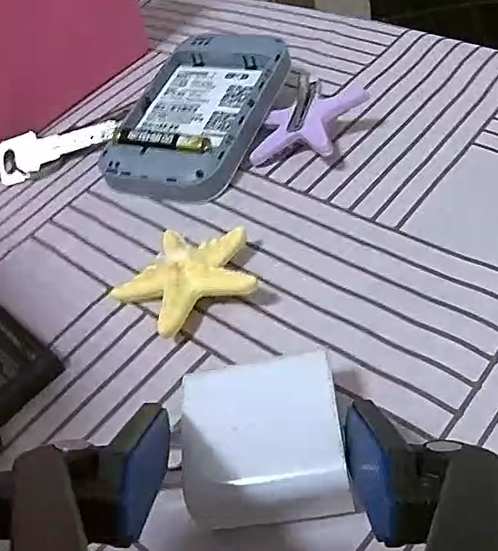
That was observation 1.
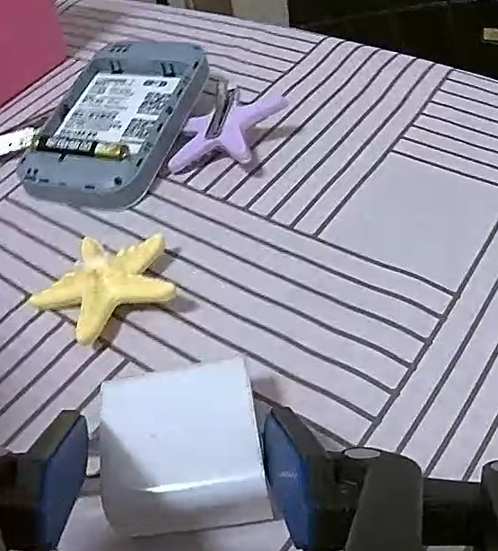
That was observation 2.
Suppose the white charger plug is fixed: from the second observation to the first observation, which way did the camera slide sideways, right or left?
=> left
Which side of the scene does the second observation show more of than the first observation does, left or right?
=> right
